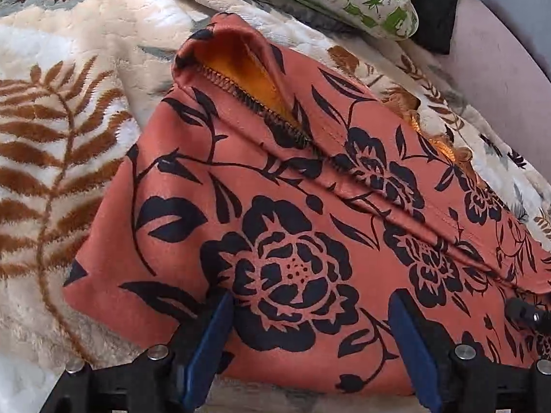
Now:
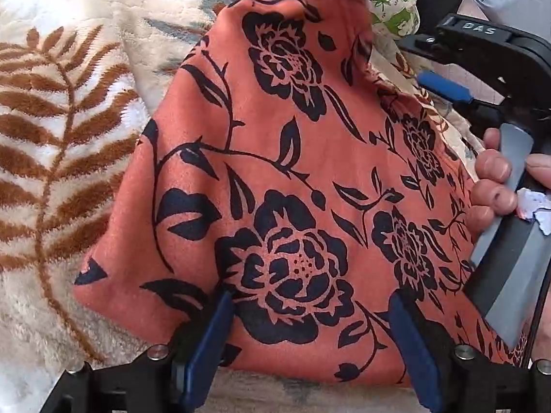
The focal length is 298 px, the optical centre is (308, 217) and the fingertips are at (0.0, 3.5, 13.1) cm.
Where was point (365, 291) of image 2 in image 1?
[373, 297]
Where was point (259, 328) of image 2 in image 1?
[252, 335]
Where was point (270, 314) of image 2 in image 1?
[263, 321]
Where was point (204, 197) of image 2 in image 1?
[184, 200]
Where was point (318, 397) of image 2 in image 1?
[324, 408]
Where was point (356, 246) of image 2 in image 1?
[361, 250]
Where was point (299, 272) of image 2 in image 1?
[294, 277]
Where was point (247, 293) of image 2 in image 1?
[239, 299]
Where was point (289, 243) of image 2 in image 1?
[281, 248]
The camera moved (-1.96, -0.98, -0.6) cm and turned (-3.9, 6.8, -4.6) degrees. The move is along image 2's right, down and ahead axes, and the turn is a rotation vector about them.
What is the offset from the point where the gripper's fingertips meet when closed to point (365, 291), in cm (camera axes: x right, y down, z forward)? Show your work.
In image 1: (373, 297)
Lens distortion: small
Corrected for the turn = (373, 297) rotated by (3.9, -6.8, 4.6) degrees = (330, 278)
Disparity in x = 330 − 365 = -35 px
Pixels from centre = 330 − 308 = 22 px
Depth = (focal length × move right − pixels from centre × move ahead) / disparity = (298 × (-1.96) − 22 × (-0.6)) / (-35) = (-584.08 − (-13.2)) / (-35) = -570.88 / (-35) = 16.3 cm
Right of the camera ≈ 3.2 cm
Down from the camera ≈ 4.2 cm
Offset = (right, down, depth) − fingertips = (3.2, 4.2, 16.3) − (0.0, 3.5, 13.1) = (3.2, 0.7, 3.2) cm
Would closing now pinch that exact spot? no
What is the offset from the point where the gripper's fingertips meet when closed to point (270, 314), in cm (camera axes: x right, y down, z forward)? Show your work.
In image 1: (263, 321)
Lens distortion: small
Corrected for the turn = (263, 321) rotated by (3.9, -6.8, 4.6) degrees = (220, 296)
Disparity in x = 220 − 270 = -50 px
Pixels from centre = 220 − 308 = -88 px
Depth = (focal length × move right − pixels from centre × move ahead) / disparity = (298 × (-1.96) − (-88) × (-0.6)) / (-50) = (-584.08 − 52.8) / (-50) = -636.88 / (-50) = 12.7 cm
Right of the camera ≈ -1.7 cm
Down from the camera ≈ 4.3 cm
Offset = (right, down, depth) − fingertips = (-1.7, 4.3, 12.7) − (0.0, 3.5, 13.1) = (-1.7, 0.8, -0.4) cm
Would closing now pinch that exact spot? yes
